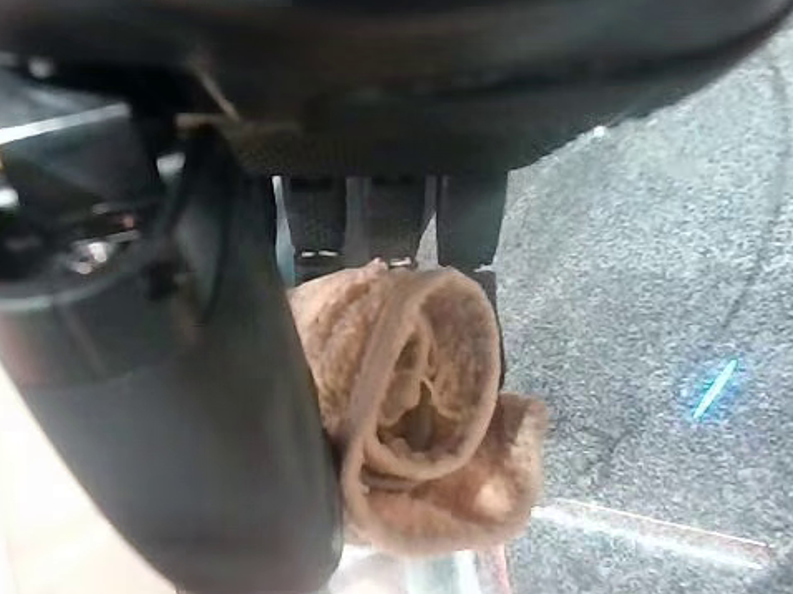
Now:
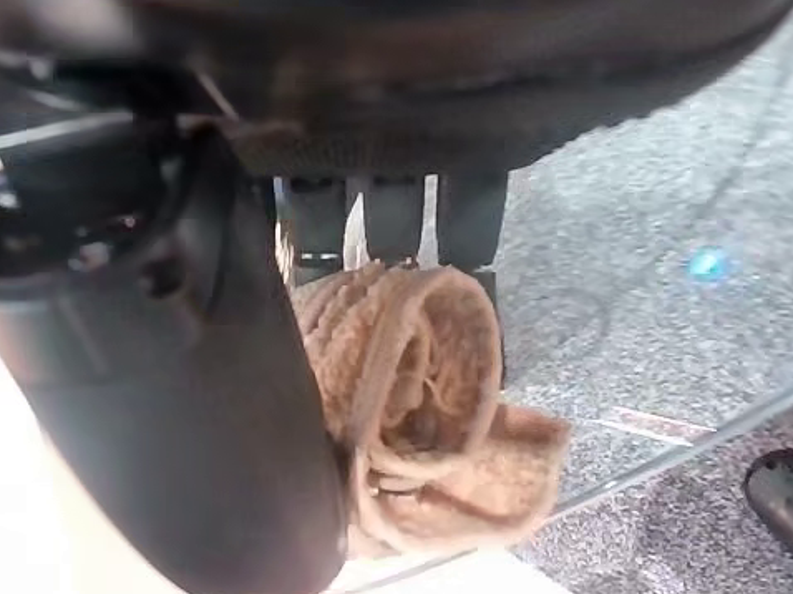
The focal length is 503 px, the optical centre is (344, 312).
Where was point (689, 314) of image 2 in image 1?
[722, 439]
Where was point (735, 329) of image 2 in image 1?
[774, 455]
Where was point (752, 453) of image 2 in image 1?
out of view
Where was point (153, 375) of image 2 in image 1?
on the gripper
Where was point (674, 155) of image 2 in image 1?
[681, 277]
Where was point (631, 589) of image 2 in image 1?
out of view
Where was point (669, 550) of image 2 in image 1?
out of view
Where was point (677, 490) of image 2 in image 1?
out of view
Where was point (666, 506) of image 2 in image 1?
out of view
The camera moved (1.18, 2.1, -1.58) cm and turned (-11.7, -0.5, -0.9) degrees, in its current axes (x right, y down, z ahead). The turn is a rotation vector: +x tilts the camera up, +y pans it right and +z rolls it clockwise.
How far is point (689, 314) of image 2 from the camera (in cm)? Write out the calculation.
In image 1: (722, 439)
Lens distortion: small
Corrected for the turn = (722, 439) rotated by (11.7, 0.5, 0.9) degrees = (716, 340)
Disparity in x = 716 − 689 = 27 px
Pixels from centre = 716 − 344 = 372 px
Depth = (focal length × move right − pixels from centre × move ahead) ÷ disparity = (503 × 1.18 − 372 × (-1.58)) ÷ 27 = (593.54 − (-587.76)) ÷ 27 = 1181.3 ÷ 27 = 43.8 cm
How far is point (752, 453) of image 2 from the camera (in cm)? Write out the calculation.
In image 1: out of view, so can't triangulate
Depth ≈ 42.0 cm
